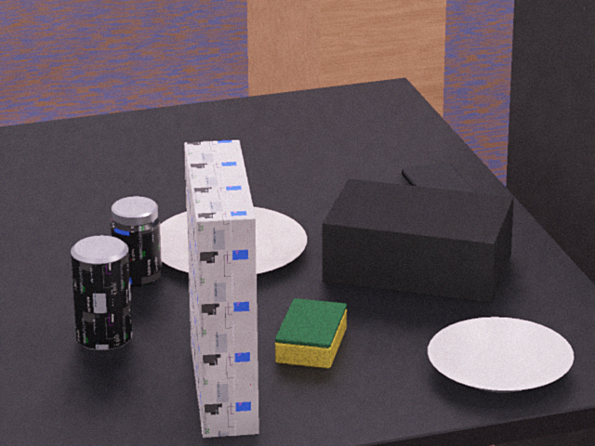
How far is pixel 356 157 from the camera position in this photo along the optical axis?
287.1 centimetres

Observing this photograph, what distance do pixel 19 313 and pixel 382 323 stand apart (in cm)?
43.8

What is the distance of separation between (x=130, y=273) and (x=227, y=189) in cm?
38.2

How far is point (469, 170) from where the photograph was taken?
2830mm

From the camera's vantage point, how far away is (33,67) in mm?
5308

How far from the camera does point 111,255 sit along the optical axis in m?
2.341

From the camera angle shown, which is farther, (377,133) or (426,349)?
(377,133)

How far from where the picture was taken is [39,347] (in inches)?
94.48

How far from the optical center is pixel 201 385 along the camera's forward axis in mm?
2191

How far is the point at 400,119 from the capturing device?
2.989 meters

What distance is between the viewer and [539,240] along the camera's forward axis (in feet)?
8.660

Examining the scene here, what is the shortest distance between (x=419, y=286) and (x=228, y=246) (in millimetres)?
447

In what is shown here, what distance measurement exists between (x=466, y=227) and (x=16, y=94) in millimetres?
2828

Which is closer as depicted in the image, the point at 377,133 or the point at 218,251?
the point at 218,251

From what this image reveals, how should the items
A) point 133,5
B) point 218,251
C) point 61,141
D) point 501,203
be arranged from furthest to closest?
point 133,5, point 61,141, point 501,203, point 218,251

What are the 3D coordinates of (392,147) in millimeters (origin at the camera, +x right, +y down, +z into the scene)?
(135, -107, 2901)

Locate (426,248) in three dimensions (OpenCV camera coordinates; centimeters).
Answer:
(15.6, 3.1, 248.1)
